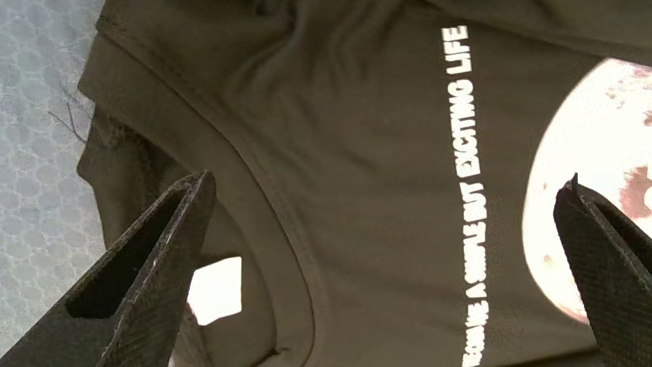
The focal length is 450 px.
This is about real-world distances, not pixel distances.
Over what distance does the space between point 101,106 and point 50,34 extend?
39 millimetres

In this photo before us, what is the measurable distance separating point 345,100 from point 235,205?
0.054 m

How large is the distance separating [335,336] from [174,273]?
11.2 centimetres

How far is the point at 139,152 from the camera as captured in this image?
0.479 feet

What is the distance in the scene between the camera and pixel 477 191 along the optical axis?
0.176 meters

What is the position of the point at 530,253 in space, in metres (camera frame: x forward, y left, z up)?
(0.187, -0.087, -0.030)

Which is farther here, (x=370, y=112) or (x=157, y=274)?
(x=370, y=112)

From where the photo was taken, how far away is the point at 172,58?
5.54 inches

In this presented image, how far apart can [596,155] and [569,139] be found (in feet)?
0.048

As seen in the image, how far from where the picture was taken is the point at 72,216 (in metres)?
0.162

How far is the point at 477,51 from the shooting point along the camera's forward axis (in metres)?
0.163

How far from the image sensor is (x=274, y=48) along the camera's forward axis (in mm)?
152

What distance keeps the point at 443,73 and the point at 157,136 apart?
3.92 inches

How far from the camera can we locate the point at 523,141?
0.173 m

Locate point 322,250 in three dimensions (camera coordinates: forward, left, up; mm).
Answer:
(176, 1, -26)

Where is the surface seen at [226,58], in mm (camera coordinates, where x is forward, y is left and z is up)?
(148, 31, 39)

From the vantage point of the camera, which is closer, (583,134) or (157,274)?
(157,274)

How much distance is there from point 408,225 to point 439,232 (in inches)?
0.53

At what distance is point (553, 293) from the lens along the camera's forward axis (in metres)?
0.195

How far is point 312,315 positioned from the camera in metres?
0.187
